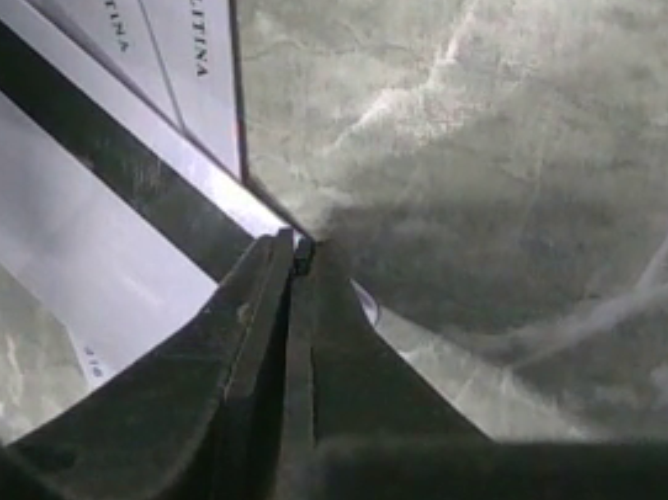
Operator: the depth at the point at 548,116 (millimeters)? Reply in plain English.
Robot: The estimated depth of the point at 548,116 from the camera is 121 mm.
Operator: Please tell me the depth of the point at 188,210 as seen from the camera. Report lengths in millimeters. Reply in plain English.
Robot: The point at 188,210 is at a depth of 168 mm.
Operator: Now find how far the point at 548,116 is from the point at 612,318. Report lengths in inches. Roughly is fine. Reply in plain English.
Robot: The estimated distance from the point at 548,116 to the point at 612,318 is 1 in.
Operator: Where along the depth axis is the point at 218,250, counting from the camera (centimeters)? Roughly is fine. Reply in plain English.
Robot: The range from the camera to the point at 218,250 is 17 cm.
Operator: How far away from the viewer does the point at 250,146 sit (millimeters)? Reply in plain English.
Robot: Measured from the camera, the point at 250,146 is 156 mm away.
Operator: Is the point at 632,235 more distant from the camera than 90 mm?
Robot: yep
